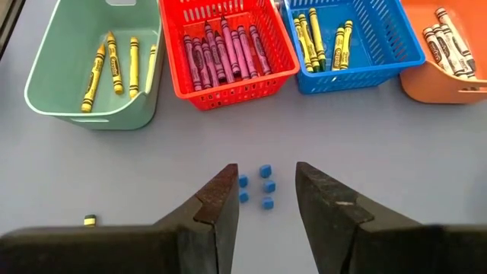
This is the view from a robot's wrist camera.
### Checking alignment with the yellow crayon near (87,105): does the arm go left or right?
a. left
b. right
a.

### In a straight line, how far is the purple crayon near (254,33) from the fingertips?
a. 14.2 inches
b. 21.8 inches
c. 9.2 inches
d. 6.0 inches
c.

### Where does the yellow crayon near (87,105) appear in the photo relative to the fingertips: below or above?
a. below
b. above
b.

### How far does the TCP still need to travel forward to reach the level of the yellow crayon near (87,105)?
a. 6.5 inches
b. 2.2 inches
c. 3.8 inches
a.

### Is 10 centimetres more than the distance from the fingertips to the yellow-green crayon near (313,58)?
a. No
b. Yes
a.

